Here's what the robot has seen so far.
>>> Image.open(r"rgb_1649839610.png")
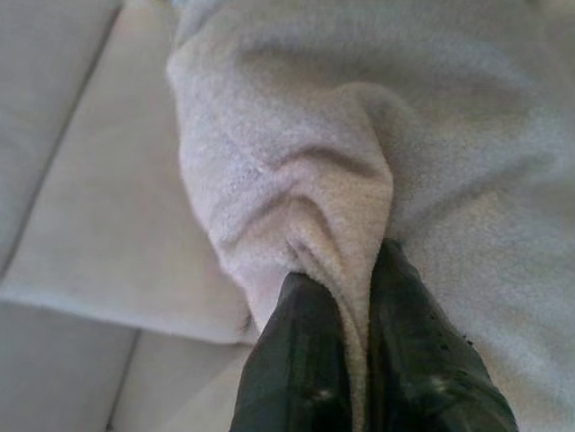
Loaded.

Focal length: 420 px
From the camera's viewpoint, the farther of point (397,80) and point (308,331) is point (397,80).
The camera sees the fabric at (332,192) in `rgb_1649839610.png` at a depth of 7.8 centimetres.
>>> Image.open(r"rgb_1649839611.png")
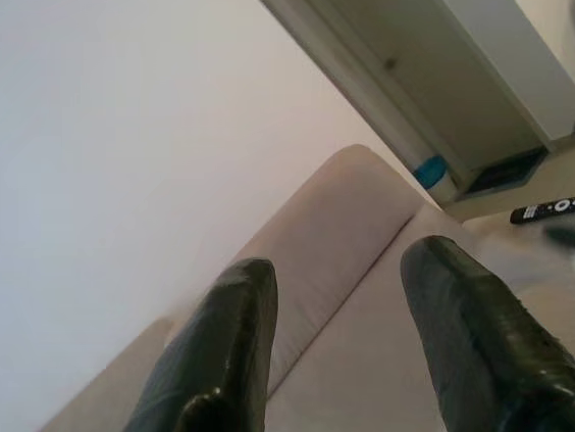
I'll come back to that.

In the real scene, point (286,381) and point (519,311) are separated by 67.6 centimetres, point to point.
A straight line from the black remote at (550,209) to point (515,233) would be 8.4 centimetres long.
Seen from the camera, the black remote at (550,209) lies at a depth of 77.7 centimetres.
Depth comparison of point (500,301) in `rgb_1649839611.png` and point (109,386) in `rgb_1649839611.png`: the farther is point (109,386) in `rgb_1649839611.png`.
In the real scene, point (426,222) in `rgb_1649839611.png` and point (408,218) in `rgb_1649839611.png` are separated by 3.8 centimetres, point to point.
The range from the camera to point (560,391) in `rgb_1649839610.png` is 10.5 centimetres.
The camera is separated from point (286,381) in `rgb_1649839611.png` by 68.6 centimetres.
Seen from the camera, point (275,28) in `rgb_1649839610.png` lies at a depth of 9.0 centimetres.
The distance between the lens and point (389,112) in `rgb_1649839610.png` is 9.1 centimetres.
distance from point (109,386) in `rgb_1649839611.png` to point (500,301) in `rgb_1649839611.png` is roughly 93.6 centimetres
